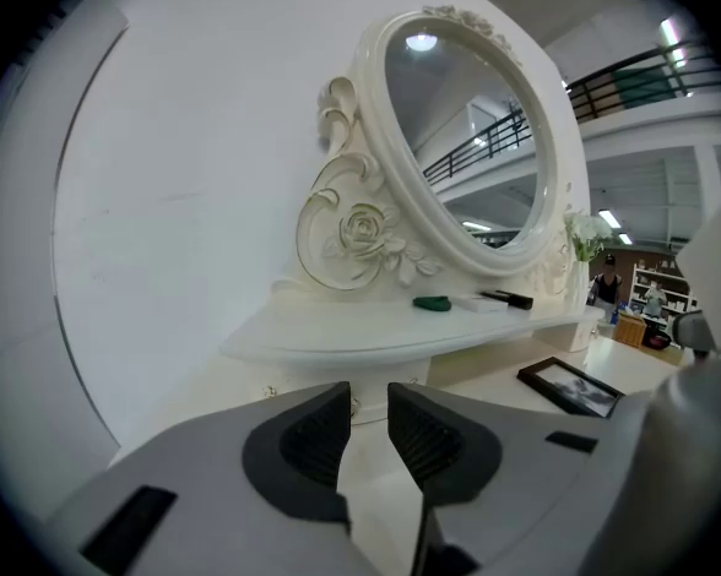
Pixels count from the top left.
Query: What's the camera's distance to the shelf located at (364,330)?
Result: Around 165 mm.
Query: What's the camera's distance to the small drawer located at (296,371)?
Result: Around 135 mm.
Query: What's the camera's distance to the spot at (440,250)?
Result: Around 262 mm.
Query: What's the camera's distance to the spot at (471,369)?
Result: Around 247 mm.
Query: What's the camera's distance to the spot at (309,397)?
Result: Around 87 mm.
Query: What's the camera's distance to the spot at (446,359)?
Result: Around 273 mm.
